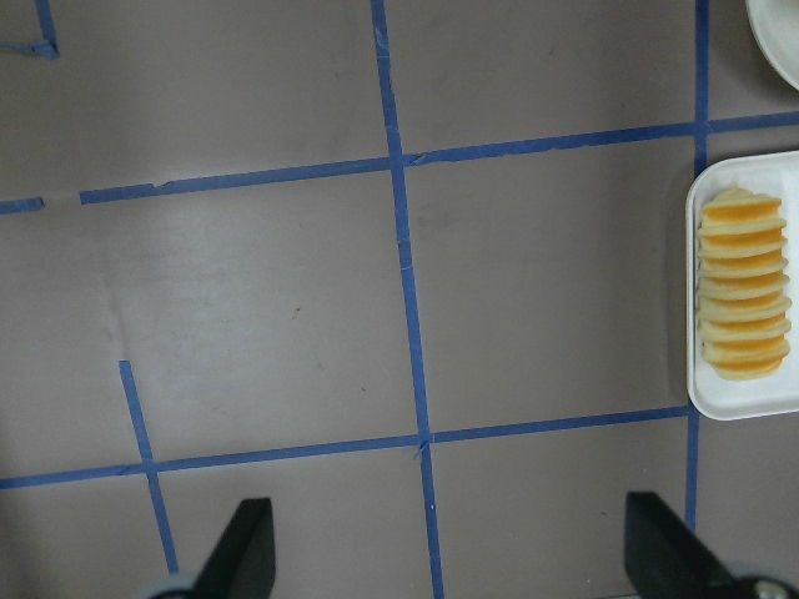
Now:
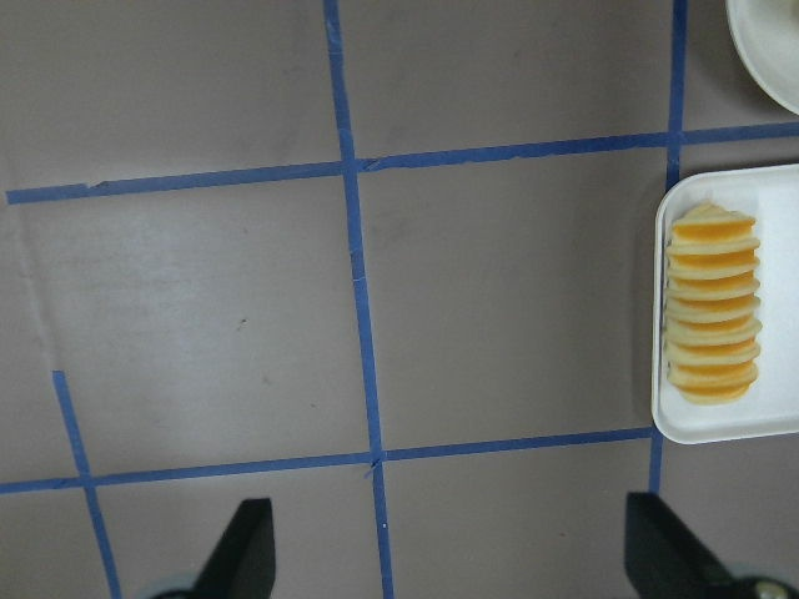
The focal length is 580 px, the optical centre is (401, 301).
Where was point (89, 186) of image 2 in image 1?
[156, 186]
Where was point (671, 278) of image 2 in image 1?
[702, 259]
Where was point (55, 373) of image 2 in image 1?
[121, 363]
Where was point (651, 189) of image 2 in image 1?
[680, 175]
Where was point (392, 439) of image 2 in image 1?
[439, 422]
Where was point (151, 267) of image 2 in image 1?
[213, 261]
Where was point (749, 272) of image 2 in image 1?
[777, 250]
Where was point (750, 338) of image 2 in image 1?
[781, 314]
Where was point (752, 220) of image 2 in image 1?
[778, 201]
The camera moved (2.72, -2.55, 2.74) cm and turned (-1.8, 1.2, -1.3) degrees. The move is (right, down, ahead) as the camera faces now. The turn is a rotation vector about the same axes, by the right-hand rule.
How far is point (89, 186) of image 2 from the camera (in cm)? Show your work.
In image 1: (156, 186)
Lens distortion: small
With the camera's turn undone = (156, 186) rotated by (1.8, -1.2, 1.3) degrees = (143, 160)
Disparity in x = 143 - 89 = 54 px
Pixels from centre = 143 - 401 = -258 px
Depth = (focal length * move right - pixels from centre * move ahead) / disparity = (580 * 2.72 - (-258) * 2.74) / 54 = (1577.6 - (-706.92)) / 54 = 2284.52 / 54 = 42.3 cm
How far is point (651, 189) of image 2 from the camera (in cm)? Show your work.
In image 1: (680, 175)
Lens distortion: small
With the camera's turn undone = (680, 175) rotated by (1.8, -1.2, 1.3) degrees = (670, 163)
Disparity in y = 163 - 189 = -26 px
Pixels from centre = 163 - 301 = -138 px
Depth = (focal length * move down - pixels from centre * move ahead) / disparity = (580 * (-2.55) - (-138) * 2.74) / (-26) = (-1479 - (-378.12)) / (-26) = -1100.88 / (-26) = 42.3 cm
